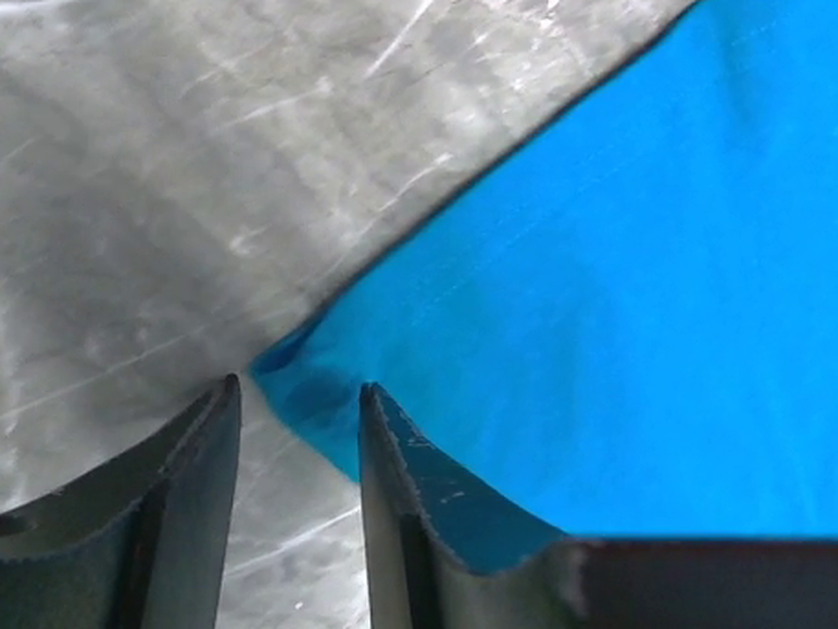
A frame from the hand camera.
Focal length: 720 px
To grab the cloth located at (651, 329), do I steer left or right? right
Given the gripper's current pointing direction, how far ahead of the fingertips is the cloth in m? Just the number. 0.04
